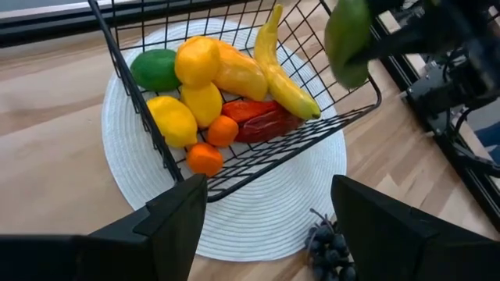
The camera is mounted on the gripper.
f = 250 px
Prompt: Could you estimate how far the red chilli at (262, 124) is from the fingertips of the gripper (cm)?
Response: It measures 24.4 centimeters.

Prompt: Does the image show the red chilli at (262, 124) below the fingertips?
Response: No.

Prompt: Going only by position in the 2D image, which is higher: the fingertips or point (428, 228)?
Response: In the 2D image, the fingertips appear higher than point (428, 228).

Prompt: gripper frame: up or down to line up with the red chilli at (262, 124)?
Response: Move down.

